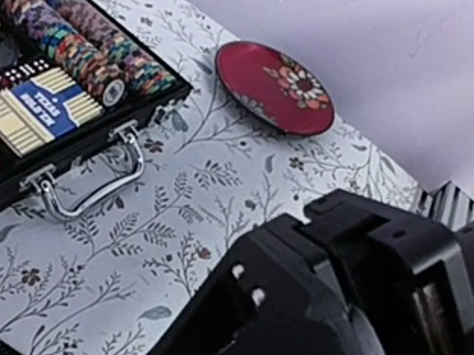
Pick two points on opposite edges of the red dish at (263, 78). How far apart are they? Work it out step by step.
Real span ~ 16.0 cm
Edge pixels: (217, 52), (332, 123)
Span in pixels = sqrt((332 - 217)**2 + (123 - 52)**2) = 135 px
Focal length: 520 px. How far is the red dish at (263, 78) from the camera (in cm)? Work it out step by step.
Distance = focal length * real span / span in pixels = 520 * 16.0 / 135 = 61.6 cm
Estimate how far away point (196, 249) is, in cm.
42.1
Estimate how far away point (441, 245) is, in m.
0.10
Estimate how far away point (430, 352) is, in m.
0.10
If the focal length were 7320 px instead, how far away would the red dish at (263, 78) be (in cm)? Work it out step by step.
Distance = focal length * real span / span in pixels = 7320 * 16.0 / 135 = 867.6 cm
